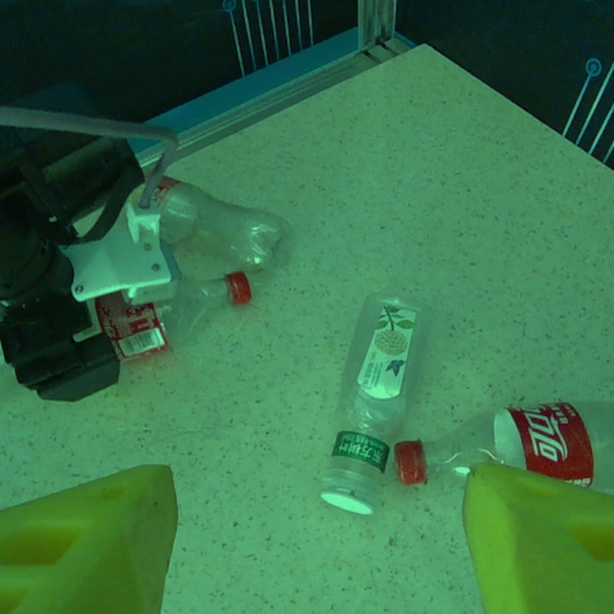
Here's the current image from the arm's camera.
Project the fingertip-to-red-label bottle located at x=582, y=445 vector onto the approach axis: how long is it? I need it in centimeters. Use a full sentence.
To be level with the red-label bottle located at x=582, y=445, the gripper must still advance 20 cm.
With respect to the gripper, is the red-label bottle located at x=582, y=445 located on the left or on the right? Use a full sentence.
With respect to the fingers, the red-label bottle located at x=582, y=445 is located on the right.
